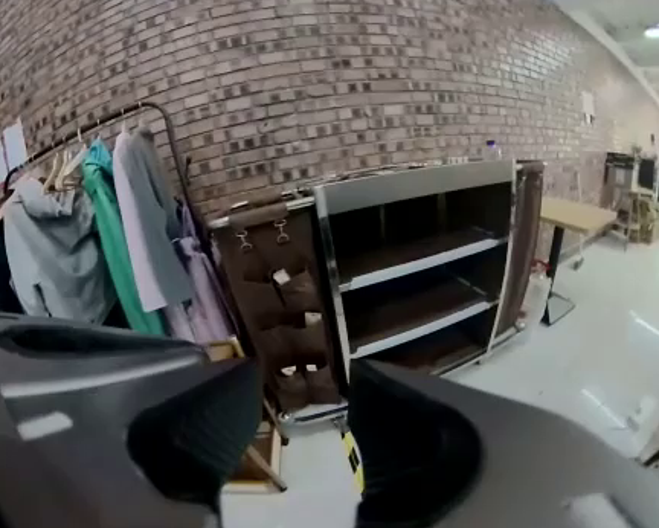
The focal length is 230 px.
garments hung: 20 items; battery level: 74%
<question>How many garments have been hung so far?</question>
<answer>So far, 20 garments have been hung.</answer>
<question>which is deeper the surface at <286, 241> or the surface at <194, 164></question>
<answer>The surface at <194, 164>.</answer>
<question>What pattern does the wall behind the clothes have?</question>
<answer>A brick pattern</answer>
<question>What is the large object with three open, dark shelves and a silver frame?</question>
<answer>It is a housekeeping-style cart with shelves.</answer>
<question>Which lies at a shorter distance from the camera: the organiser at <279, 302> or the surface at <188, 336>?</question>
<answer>The organiser at <279, 302>.</answer>
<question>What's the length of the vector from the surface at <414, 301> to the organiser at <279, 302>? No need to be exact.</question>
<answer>~67 centimeters.</answer>
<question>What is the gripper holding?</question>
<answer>Nothing</answer>
